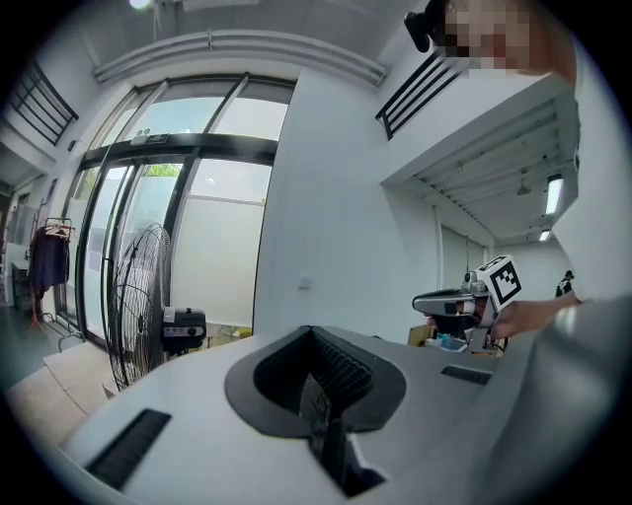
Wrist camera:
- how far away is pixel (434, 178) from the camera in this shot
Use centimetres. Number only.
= 153.9
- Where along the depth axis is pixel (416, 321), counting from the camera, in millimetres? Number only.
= 1491
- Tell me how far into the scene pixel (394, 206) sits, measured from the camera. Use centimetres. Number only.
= 152.1
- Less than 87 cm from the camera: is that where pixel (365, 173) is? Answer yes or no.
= no
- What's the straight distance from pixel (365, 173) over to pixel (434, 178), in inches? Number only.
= 42.1
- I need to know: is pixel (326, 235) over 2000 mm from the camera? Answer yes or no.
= no
